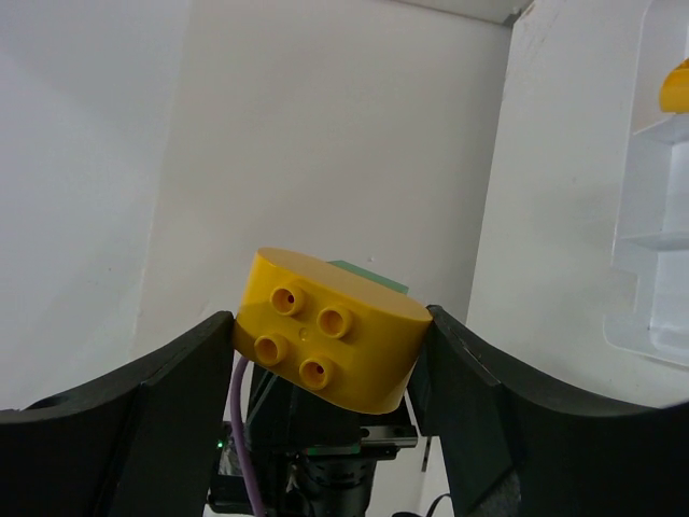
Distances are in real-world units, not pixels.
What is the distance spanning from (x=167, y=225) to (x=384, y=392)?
682mm

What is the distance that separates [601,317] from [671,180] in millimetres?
124

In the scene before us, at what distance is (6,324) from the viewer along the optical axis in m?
0.732

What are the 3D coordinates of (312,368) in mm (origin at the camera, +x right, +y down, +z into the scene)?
(-9, 30, 118)

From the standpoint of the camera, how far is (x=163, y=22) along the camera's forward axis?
29.21 inches

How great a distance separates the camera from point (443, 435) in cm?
11.7

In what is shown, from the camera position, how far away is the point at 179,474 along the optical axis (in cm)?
9.2

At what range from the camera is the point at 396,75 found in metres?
0.749

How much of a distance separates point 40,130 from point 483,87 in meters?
0.786

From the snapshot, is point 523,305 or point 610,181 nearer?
point 610,181

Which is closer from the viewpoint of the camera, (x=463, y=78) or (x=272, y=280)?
(x=272, y=280)

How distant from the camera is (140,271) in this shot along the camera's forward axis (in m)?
0.748

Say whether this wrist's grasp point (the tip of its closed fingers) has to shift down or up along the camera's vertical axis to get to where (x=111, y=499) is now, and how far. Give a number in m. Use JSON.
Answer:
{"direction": "down", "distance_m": 0.019}

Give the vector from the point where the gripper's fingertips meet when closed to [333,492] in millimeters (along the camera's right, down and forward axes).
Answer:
(-4, 137, 137)

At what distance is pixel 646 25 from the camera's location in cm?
31.6

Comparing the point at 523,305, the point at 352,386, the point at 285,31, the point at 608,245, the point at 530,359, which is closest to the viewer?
the point at 352,386

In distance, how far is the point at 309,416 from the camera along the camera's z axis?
0.231m

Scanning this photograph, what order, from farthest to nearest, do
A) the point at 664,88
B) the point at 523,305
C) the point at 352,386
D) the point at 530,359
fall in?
the point at 523,305, the point at 530,359, the point at 664,88, the point at 352,386

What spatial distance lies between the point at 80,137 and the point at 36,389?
44.8 centimetres

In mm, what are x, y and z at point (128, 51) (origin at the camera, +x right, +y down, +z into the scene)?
(-383, -370, 739)

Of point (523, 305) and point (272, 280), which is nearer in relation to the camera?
point (272, 280)

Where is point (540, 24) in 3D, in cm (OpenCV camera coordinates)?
(27.0, -33.0, 58.4)

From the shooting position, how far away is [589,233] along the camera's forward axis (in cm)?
40.5

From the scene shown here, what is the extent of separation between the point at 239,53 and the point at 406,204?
387mm

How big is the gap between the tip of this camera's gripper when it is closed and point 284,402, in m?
0.080

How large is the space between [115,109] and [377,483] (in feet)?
2.686

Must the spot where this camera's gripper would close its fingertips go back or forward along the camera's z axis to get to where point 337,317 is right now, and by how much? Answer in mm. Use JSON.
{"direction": "back", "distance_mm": 34}
